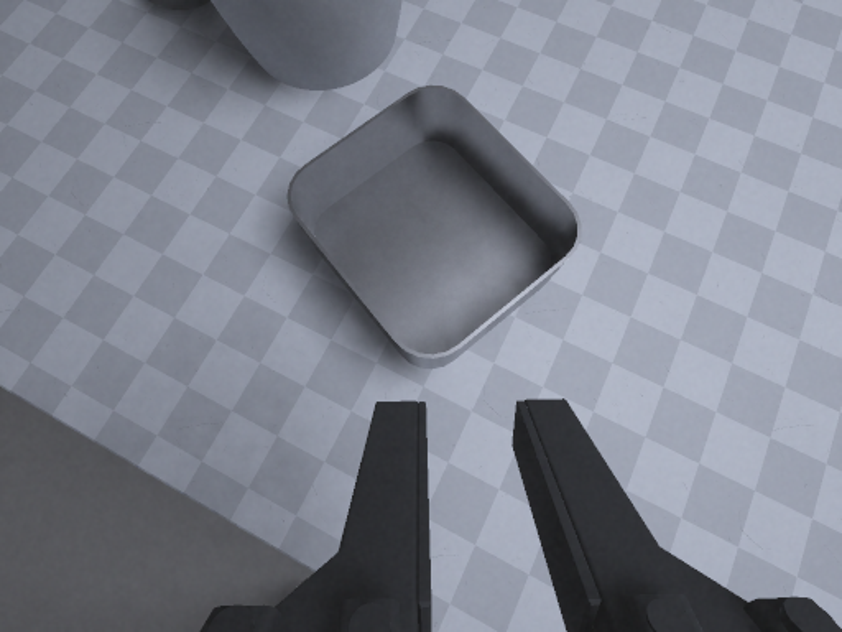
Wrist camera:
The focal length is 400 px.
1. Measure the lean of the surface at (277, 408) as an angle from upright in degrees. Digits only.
90
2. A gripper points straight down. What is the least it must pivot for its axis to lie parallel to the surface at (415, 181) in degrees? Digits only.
90
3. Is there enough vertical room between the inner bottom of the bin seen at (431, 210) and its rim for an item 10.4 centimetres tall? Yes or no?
No
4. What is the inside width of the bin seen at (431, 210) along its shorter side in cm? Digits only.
12.7
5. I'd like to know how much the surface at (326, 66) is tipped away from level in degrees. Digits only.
78
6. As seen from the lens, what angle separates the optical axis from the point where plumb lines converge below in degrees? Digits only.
14
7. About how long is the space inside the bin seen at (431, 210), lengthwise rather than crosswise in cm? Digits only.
14.2
